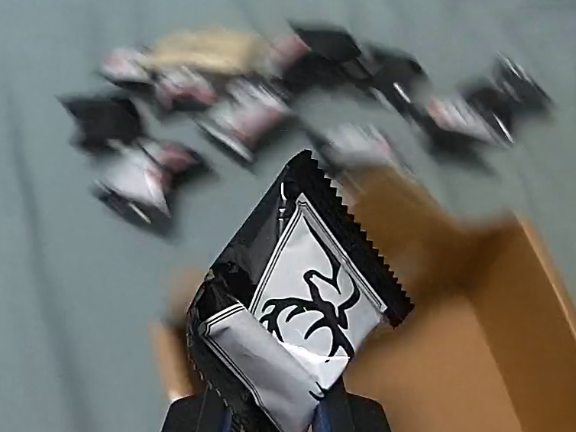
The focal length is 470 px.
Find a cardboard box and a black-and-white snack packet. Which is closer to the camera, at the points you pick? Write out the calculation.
Cardboard box: at (492, 378), depth ≈ 24.0 cm
Black-and-white snack packet: at (288, 303), depth ≈ 9.3 cm
Compare the depths: 9.3 < 24.0
Closer: black-and-white snack packet
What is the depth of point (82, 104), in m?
0.33
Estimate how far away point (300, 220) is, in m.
0.10
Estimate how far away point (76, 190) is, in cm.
31.3
